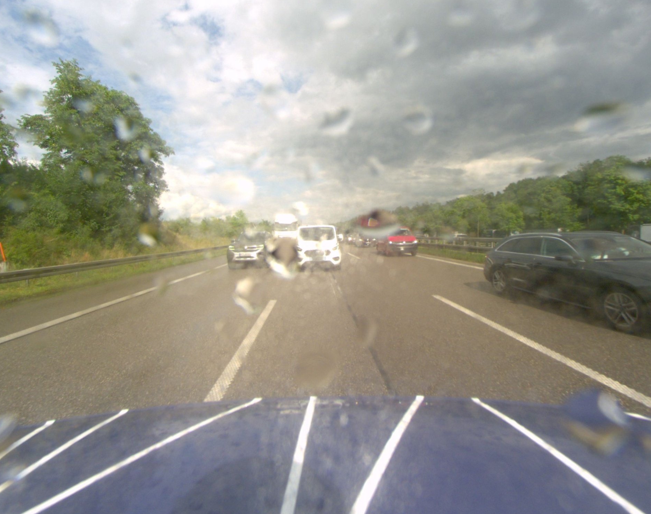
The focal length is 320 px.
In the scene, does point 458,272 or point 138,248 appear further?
point 138,248

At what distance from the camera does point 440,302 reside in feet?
24.9

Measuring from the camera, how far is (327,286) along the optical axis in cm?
1002

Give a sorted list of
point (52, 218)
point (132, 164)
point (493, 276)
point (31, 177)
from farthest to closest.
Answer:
point (132, 164)
point (31, 177)
point (52, 218)
point (493, 276)

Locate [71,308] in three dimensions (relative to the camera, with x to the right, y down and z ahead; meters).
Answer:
(-6.30, 1.28, 7.68)

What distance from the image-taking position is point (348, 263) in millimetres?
17268

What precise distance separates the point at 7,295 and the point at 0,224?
680 centimetres

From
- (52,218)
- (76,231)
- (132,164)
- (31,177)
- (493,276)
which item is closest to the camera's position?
(493,276)

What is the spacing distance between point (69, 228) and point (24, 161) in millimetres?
6972

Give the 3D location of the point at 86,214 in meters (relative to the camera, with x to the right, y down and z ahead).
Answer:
(-14.47, -2.55, 18.38)

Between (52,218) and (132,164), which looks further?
(132,164)

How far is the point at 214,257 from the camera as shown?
25071mm

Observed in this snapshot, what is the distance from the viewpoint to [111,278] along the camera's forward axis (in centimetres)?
1235

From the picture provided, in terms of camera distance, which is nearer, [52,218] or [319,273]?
[319,273]

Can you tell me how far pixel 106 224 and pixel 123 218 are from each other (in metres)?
0.98

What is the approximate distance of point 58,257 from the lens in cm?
1420

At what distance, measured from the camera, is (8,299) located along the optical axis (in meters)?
8.17

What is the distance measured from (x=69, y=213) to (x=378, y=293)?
1669 centimetres

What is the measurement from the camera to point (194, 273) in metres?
14.5

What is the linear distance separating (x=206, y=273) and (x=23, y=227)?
8.25 meters

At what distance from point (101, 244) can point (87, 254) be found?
2954 mm

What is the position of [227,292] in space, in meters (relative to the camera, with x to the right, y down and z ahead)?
(-2.95, 1.06, 9.44)

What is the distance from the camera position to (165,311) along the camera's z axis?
710 cm
